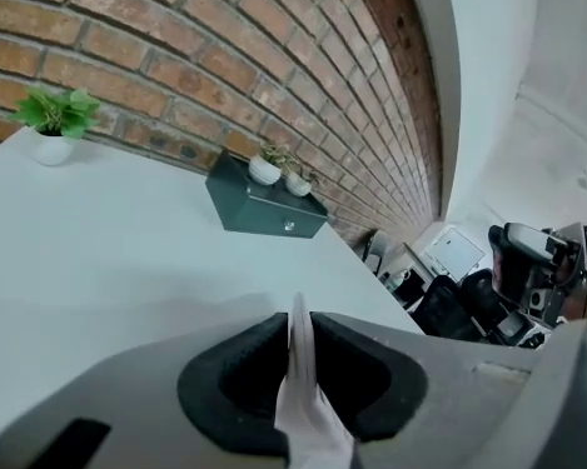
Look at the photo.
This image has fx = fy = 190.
How much distance lies between the spot at (205, 213) and the spot at (444, 257), point to point, in cm? Answer in JSON.
=> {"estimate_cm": 474.7}
From the spot at (207, 84), how far is the spot at (392, 144), in cm? Answer in JSON.
=> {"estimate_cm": 70.3}
What's the distance to the spot at (207, 84) from the camera position, in cm? Answer in JSON.
=> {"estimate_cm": 25.8}
Checking: how far is the spot at (205, 120) from the spot at (145, 338), in cm? Answer in JSON.
=> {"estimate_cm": 35.6}
depth from camera for the spot at (444, 257)
(in cm) Answer in JSON.
=> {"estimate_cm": 348.6}
